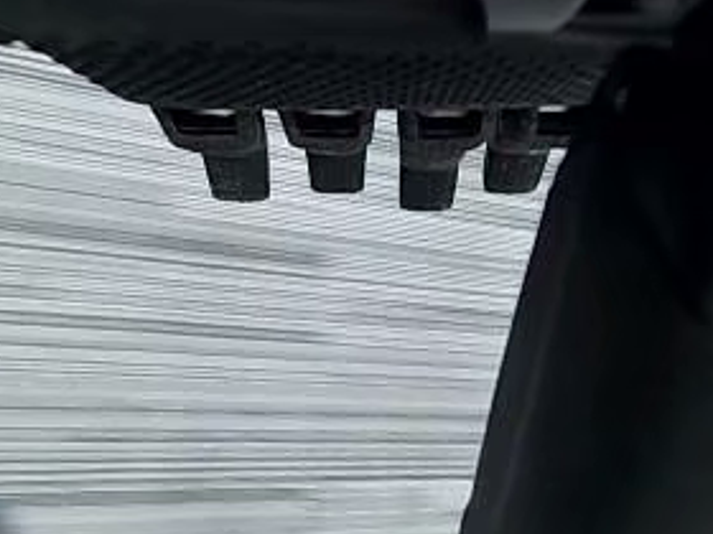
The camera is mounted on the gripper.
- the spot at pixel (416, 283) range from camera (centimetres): 68.3
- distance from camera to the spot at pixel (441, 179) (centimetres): 15.3
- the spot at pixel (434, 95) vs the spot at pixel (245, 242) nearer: spot at pixel (434, 95)
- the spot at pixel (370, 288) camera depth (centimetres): 66.5
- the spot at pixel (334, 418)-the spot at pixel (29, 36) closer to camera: spot at pixel (29, 36)
